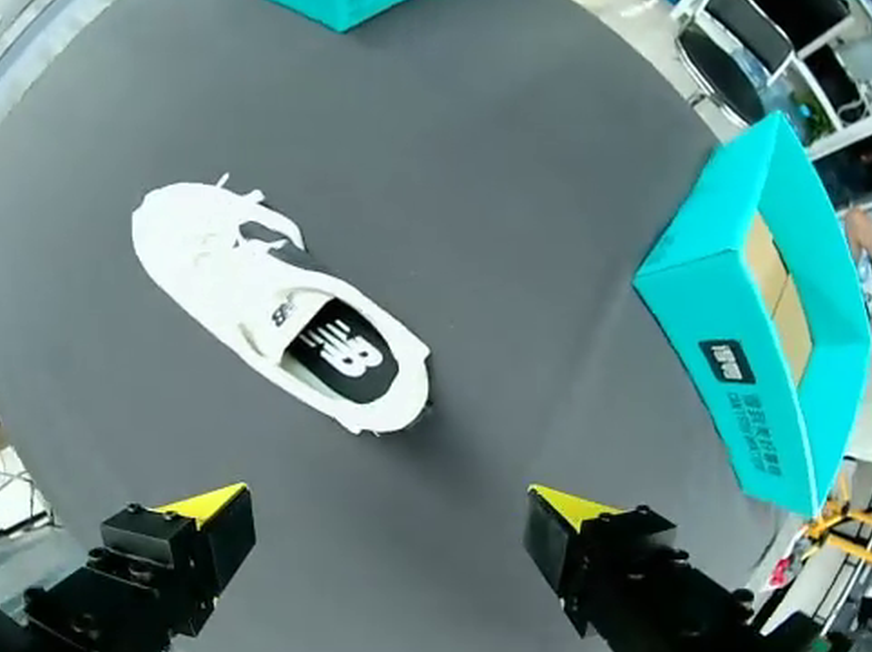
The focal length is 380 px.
> Does the shoe tongue need moving right or left to be centred horizontally in the frame?
Right.
> Would the shoe tongue be too wide for fingers opened to 3.3 centimetres? Yes or no?
Yes.
> So if the black insole at column 339, row 346 were to go to where the shoe tongue at column 283, row 316 is, what's that move in the camera's left/right, up/down and forward/back?
Left: 2.7 centimetres, up: 1.8 centimetres, back: 5.4 centimetres.
